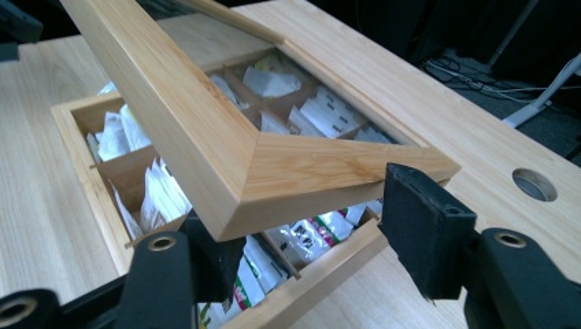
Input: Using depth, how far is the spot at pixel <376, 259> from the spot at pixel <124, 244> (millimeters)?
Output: 198 millimeters
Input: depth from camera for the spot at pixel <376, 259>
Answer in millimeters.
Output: 262 millimeters
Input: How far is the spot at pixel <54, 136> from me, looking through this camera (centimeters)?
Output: 30.7 centimeters
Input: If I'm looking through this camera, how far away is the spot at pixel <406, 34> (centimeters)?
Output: 159.3 centimeters
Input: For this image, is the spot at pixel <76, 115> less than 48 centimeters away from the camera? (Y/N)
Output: Y
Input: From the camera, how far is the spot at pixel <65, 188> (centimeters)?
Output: 27.0 centimeters
